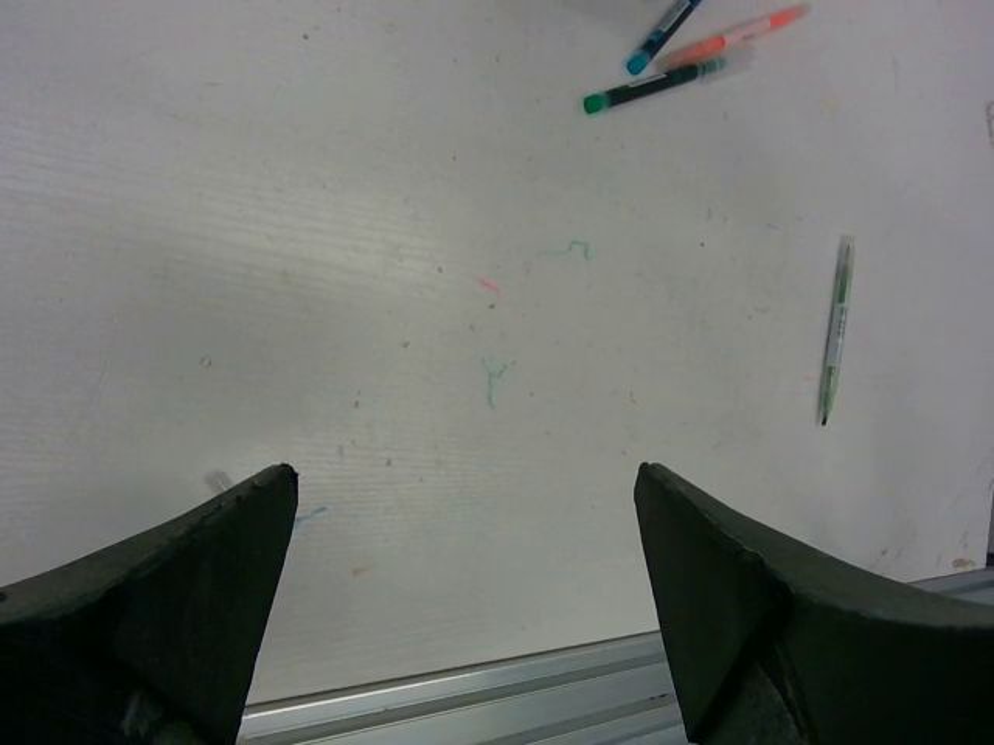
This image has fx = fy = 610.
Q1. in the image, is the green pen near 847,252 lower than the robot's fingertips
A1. no

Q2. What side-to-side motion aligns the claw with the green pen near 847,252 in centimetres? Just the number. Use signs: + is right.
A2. 27.2

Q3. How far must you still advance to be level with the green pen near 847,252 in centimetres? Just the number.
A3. 29.6

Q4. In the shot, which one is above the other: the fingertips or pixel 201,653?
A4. the fingertips

